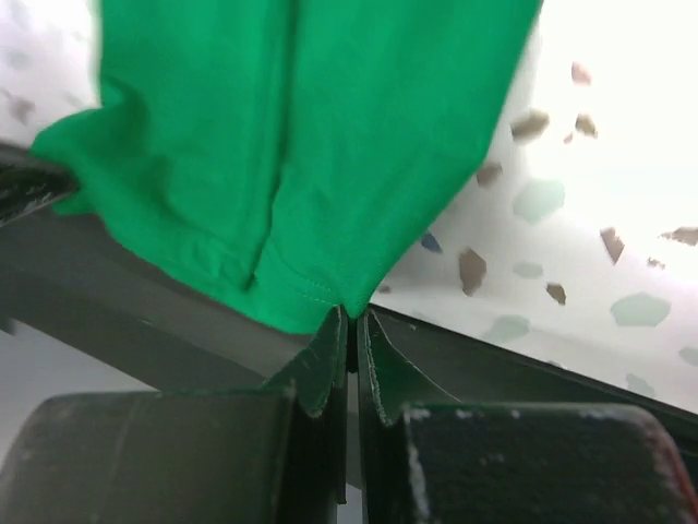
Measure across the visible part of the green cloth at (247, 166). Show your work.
Real span ≈ 18.6 cm
Endpoints: (70, 166), (477, 166)
Span in the image = 477 − 70 = 407 px
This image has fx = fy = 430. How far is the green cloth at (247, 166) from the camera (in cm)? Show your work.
Depth = focal length × real span ÷ span in the image = 430 × 18.6 ÷ 407 = 19.7 cm
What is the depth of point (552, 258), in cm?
17.2
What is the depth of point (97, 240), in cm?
26.8
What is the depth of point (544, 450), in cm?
3.1
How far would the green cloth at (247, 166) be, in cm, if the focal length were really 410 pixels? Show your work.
Depth = focal length × real span ÷ span in the image = 410 × 18.6 ÷ 407 = 18.7 cm
